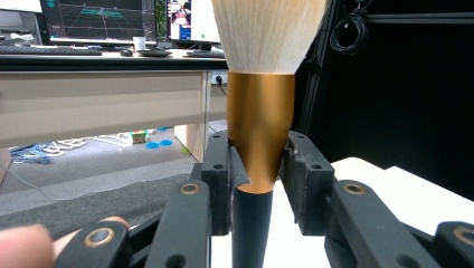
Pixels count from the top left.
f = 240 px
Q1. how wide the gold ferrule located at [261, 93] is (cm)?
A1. It measures about 2.5 centimetres.

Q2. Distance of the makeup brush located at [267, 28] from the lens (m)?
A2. 0.081 metres.

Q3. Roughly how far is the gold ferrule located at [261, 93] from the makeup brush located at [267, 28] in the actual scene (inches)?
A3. The distance is about 0.9 inches.

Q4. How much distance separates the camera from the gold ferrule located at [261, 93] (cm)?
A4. It's about 9.0 centimetres away.

